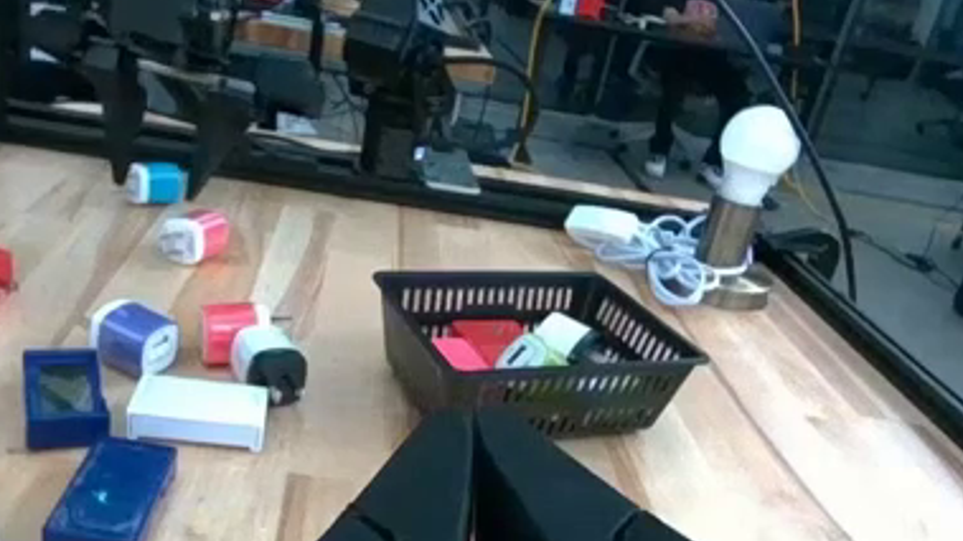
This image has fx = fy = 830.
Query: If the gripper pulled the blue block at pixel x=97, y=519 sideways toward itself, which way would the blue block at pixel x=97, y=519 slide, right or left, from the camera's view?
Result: right
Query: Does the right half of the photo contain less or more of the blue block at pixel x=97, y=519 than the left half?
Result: less
